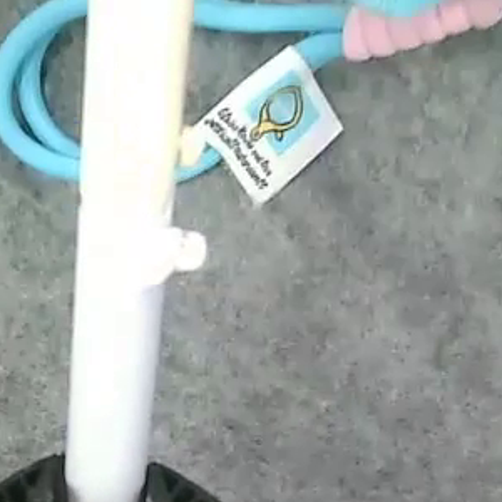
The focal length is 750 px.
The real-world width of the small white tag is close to 3 cm.
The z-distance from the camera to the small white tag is 19 cm.
